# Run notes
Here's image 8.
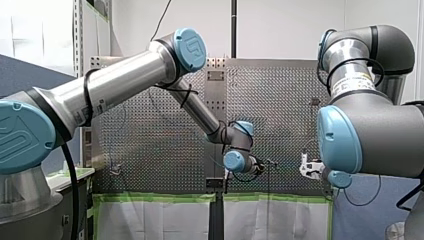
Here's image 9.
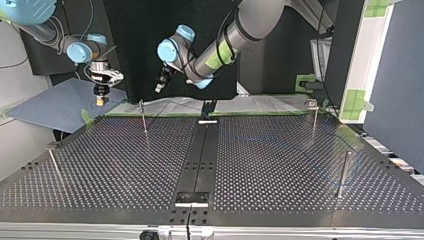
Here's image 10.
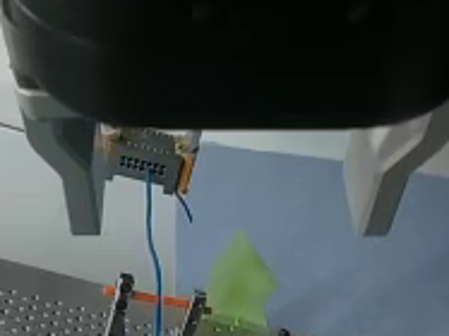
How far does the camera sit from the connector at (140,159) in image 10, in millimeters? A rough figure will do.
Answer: About 438 mm
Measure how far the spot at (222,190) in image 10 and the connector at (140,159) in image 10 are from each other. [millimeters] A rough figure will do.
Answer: About 615 mm
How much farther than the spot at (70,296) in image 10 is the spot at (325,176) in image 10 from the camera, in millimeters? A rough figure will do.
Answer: About 494 mm
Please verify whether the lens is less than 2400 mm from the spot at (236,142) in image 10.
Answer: Yes
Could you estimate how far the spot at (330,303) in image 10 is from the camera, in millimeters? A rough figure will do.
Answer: About 882 mm
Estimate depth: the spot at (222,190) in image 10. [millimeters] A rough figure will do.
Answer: About 1050 mm
